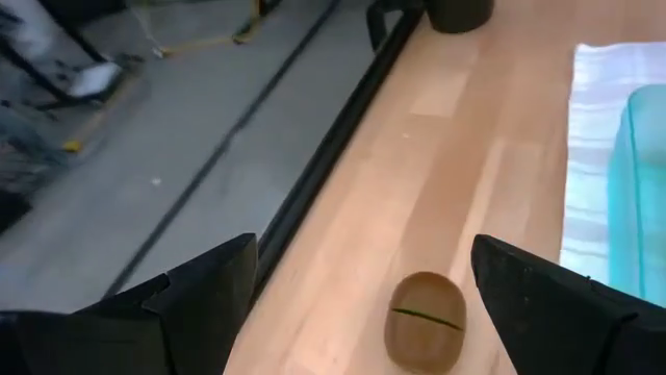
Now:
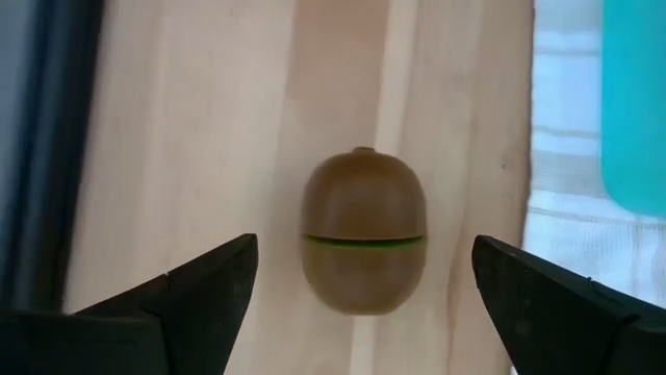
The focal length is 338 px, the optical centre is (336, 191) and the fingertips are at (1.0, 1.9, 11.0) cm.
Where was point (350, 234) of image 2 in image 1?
[417, 310]
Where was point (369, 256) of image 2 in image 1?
[426, 326]
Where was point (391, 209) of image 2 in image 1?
[443, 303]
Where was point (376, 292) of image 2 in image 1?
[426, 352]
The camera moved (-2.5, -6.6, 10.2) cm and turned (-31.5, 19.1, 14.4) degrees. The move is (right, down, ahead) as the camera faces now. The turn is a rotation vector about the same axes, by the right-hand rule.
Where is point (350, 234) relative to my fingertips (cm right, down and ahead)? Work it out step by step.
Match in image 1: (417, 310)
Lens distortion: small
Corrected for the turn = (417, 310) rotated by (31.5, -19.1, -14.4) degrees = (303, 110)
Shift in y = 110 - 234 = -124 px
Pixels from centre = 110 - 191 = -81 px
Depth = (focal length * move down - pixels from centre * move ahead) / shift = (338 * (-6.6) - (-81) * 10.2) / (-124) = (-2230.8 - (-826.2)) / (-124) = -1404.6 / (-124) = 11.3 cm
Right of the camera = (x - centre x) * depth / focal length = (350 - 336) * 11.3 / 338 = 0.5 cm
Down from the camera = (y - centre y) * depth / focal length = (234 - 191) * 11.3 / 338 = 1.4 cm
Offset = (right, down, depth) - fingertips = (0.5, 1.4, 11.3) - (1.0, 1.9, 11.0) = (-0.5, -0.5, 0.3) cm
Between the fingers? yes
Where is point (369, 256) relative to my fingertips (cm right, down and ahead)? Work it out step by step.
Match in image 1: (426, 326)
Lens distortion: small
Corrected for the turn = (426, 326) rotated by (31.5, -19.1, -14.4) degrees = (313, 122)
Shift in y = 122 - 256 = -134 px
Pixels from centre = 122 - 191 = -69 px
Depth = (focal length * move down - pixels from centre * move ahead) / shift = (338 * (-6.6) - (-69) * 10.2) / (-134) = (-2230.8 - (-703.8)) / (-134) = -1527 / (-134) = 11.4 cm
Right of the camera = (x - centre x) * depth / focal length = (369 - 336) * 11.4 / 338 = 1.1 cm
Down from the camera = (y - centre y) * depth / focal length = (256 - 191) * 11.4 / 338 = 2.2 cm
Offset = (right, down, depth) - fingertips = (1.1, 2.2, 11.4) - (1.0, 1.9, 11.0) = (0.1, 0.3, 0.4) cm
Between the fingers? yes
